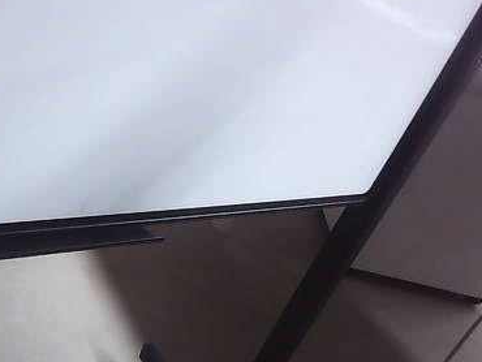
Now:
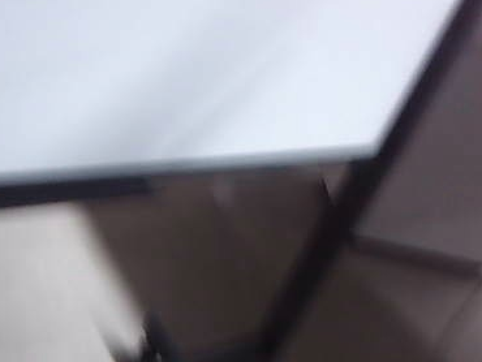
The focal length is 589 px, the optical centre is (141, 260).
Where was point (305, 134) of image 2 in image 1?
[302, 182]
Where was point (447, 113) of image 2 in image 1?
[445, 150]
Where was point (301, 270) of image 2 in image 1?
[298, 308]
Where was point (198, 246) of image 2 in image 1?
[198, 275]
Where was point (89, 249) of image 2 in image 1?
[89, 276]
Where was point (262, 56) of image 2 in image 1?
[260, 111]
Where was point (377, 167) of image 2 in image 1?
[372, 212]
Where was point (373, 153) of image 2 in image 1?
[369, 198]
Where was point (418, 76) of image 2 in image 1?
[413, 127]
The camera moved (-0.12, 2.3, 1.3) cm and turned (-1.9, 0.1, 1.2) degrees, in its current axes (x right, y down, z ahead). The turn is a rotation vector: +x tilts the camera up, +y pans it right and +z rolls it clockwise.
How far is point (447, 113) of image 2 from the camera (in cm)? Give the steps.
Same point in image 1: (445, 150)
Lens distortion: small
Without the rotation = (445, 150) rotated by (1.9, -0.1, -1.2) degrees = (443, 123)
Parallax in y = 123 − 113 = 10 px
Pixels from centre = 123 − 260 = -137 px
Depth = (focal length × move down − pixels from centre × move ahead) ÷ parallax = (589 × 2.3 − (-137) × 1.3) ÷ 10 = (1354.7 − (-178.1)) ÷ 10 = 1532.8 ÷ 10 = 153.3 cm
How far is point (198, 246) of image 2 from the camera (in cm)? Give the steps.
Same point in image 1: (198, 275)
Lens distortion: small
Without the rotation = (198, 275) rotated by (1.9, -0.1, -1.2) degrees = (197, 254)
Parallax in y = 254 − 246 = 8 px, too small to triangulate
Depth by eye ≈ 166.1 cm
